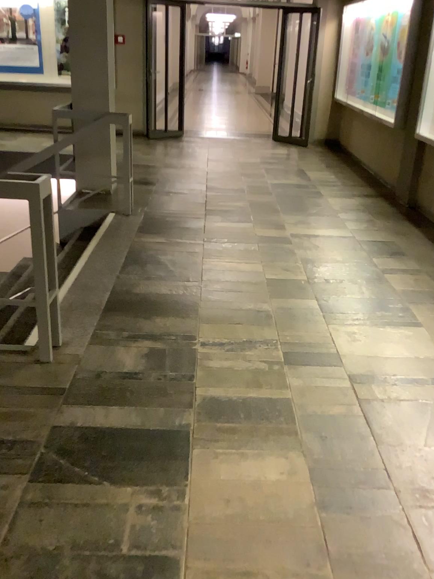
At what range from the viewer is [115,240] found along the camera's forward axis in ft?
16.0

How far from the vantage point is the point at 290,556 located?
1896 mm

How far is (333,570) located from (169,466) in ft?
2.40

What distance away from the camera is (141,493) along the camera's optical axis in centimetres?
214

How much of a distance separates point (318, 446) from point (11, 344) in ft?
6.84

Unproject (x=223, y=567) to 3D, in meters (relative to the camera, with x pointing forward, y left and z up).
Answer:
(1.85, -0.02, -0.86)

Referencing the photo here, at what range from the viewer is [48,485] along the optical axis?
7.10 feet

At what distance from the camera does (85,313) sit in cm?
354

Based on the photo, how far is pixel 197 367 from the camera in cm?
300

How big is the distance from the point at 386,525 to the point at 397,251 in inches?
126

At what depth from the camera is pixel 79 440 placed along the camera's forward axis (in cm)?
242

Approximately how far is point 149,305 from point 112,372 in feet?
2.76

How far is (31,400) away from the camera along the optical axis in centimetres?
266

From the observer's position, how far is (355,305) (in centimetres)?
384

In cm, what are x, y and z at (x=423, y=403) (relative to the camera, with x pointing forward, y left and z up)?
(278, -97, -54)

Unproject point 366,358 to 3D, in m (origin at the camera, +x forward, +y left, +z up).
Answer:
(3.17, -0.80, -0.37)

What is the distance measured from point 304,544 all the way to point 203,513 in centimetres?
36

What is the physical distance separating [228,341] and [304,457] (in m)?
1.03
